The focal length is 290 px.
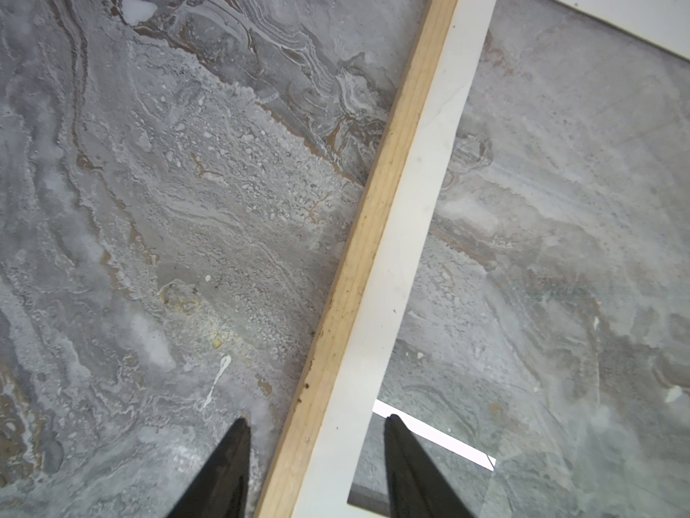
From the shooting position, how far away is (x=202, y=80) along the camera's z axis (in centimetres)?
16.5

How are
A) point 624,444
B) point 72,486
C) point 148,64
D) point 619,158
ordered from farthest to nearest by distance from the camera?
point 619,158
point 624,444
point 148,64
point 72,486

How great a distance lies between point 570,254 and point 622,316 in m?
0.05

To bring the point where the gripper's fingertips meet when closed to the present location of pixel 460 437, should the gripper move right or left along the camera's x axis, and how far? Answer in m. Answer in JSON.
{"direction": "right", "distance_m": 0.074}

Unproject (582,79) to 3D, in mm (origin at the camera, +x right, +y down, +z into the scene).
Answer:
(152, -108, 209)

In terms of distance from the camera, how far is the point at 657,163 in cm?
21.1

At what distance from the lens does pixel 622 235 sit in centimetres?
20.1

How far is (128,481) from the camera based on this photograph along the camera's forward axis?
0.442ft

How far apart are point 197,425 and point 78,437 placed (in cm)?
6.0

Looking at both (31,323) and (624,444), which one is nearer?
(31,323)

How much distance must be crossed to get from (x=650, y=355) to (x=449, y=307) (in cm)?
12.9

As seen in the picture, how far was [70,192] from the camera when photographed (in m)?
0.14

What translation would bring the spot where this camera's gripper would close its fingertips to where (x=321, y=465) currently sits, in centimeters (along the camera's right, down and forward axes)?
(-0.3, 5.1, 6.1)

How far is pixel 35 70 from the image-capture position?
148 mm

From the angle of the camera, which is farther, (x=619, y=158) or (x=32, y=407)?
(x=619, y=158)

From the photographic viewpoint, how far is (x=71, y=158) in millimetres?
147

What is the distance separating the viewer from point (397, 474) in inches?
3.08

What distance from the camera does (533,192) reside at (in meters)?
0.19

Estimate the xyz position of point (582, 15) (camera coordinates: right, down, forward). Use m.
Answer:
(0.155, -0.150, 0.214)

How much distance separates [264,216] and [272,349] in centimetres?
6.9

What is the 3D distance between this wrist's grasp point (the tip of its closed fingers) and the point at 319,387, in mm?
47

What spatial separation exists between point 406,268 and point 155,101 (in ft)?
0.56

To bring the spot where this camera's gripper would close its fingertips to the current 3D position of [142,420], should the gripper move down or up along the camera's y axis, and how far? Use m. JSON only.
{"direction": "down", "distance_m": 0.025}

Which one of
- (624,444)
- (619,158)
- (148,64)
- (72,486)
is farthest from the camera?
(619,158)

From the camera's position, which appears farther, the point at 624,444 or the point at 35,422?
the point at 624,444

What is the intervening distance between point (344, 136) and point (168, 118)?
0.10 m

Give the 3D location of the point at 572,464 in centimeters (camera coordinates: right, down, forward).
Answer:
(13.0, 11.1, 17.8)
